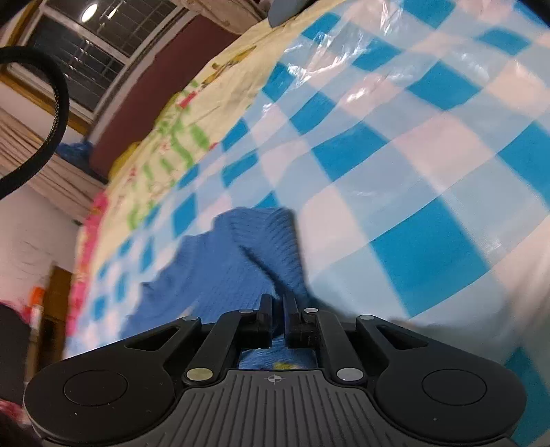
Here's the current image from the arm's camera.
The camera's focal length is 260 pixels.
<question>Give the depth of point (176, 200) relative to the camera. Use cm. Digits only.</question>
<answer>38.0</answer>
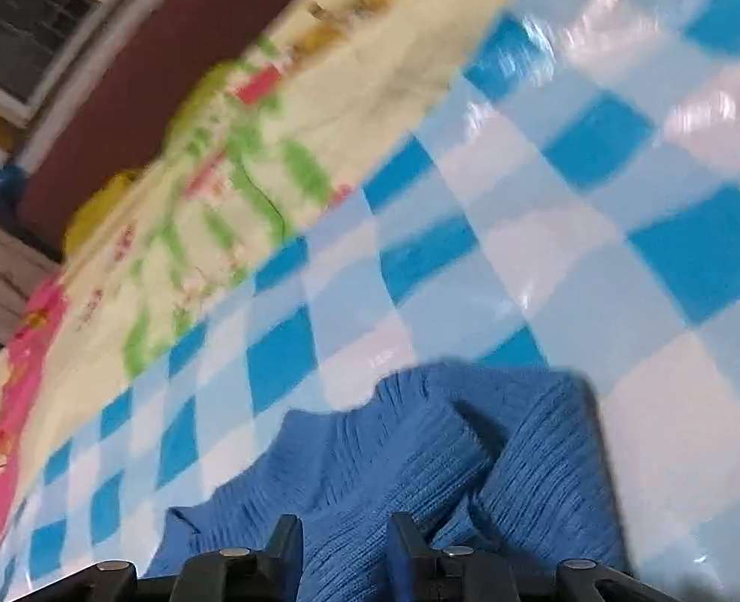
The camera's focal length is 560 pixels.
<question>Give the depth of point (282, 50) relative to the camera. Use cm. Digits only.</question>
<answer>76.1</answer>
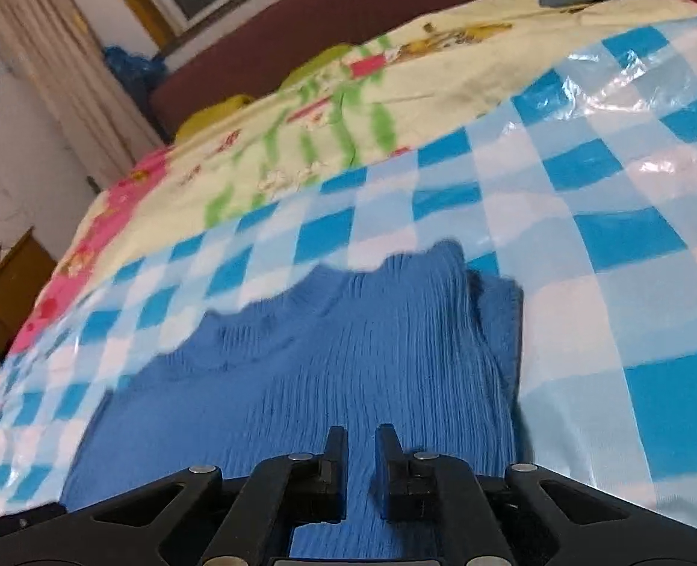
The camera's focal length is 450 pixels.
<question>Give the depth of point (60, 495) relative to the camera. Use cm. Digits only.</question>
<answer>29.5</answer>
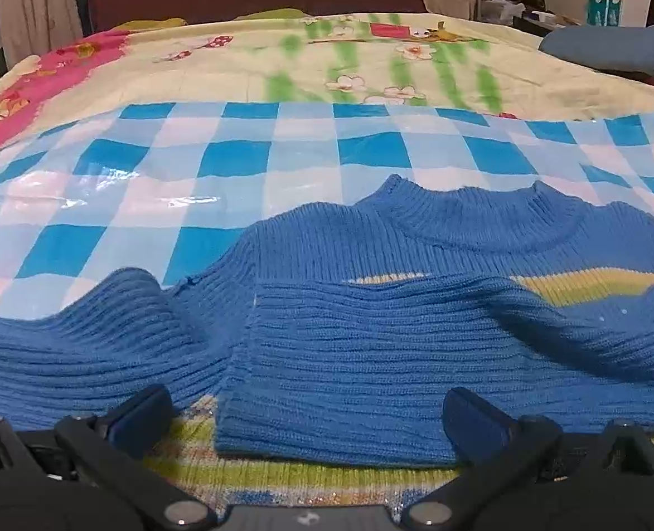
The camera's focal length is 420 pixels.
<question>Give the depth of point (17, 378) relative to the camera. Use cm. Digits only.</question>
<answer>14.1</answer>
